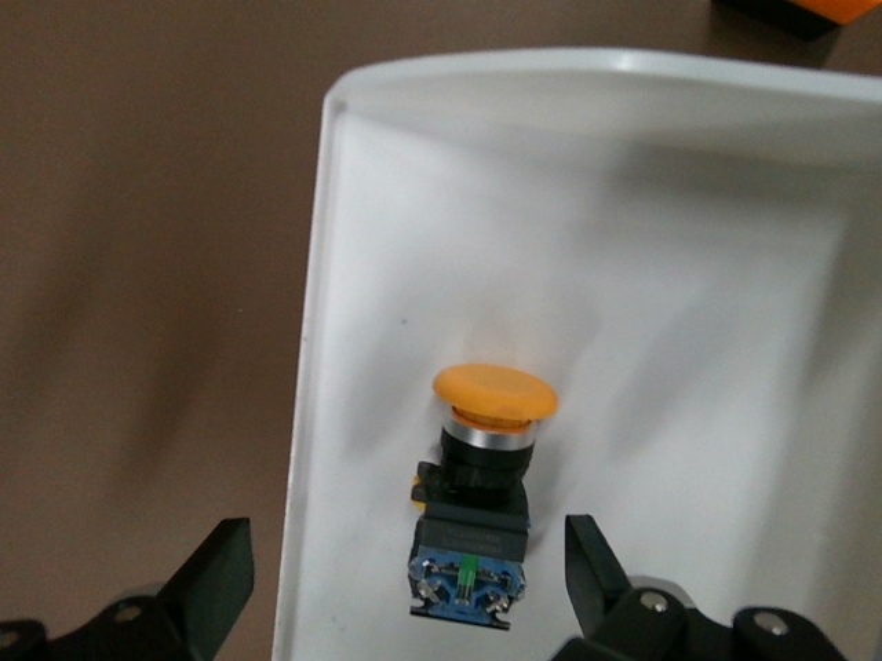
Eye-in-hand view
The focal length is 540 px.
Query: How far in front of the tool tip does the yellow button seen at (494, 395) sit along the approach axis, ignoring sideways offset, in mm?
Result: 22 millimetres.
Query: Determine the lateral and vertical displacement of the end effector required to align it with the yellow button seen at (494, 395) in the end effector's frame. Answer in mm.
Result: Go 28 millimetres right and 36 millimetres up.
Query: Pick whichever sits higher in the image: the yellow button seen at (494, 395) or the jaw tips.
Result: The yellow button seen at (494, 395) is higher in the image.
